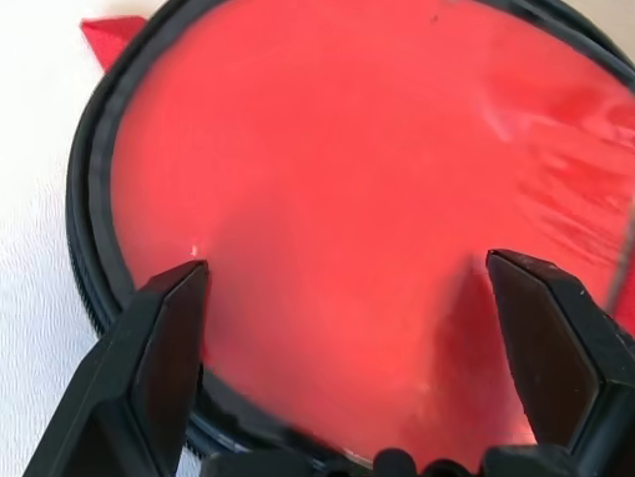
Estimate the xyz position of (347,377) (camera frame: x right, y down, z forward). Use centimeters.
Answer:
(0.7, 3.3, 11.7)

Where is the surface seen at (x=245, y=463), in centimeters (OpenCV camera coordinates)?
(-0.9, 2.9, 6.2)

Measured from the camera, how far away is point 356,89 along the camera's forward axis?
0.151 m

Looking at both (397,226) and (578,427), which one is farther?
(397,226)

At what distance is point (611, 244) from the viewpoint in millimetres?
135

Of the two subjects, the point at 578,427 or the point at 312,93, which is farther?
the point at 312,93

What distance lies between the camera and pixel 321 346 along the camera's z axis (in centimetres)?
11.9

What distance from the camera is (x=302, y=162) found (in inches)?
5.47

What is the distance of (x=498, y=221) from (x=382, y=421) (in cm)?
6.3

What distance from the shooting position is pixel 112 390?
0.075 metres

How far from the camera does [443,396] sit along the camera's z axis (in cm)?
11.8

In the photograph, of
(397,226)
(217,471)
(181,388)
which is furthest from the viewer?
(397,226)

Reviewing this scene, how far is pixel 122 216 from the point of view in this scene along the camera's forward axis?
131mm

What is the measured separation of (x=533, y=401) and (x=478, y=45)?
0.116 metres

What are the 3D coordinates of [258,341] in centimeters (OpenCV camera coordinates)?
(-1.4, 2.5, 11.9)

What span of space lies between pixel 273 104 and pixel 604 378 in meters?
0.111

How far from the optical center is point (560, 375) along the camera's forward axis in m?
0.084

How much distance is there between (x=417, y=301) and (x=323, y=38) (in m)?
0.089

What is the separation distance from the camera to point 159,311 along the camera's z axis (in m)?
0.092

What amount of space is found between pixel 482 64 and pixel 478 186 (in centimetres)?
4.4

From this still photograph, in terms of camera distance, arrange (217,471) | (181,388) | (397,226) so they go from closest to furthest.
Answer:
1. (217,471)
2. (181,388)
3. (397,226)

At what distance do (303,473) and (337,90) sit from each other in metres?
0.117
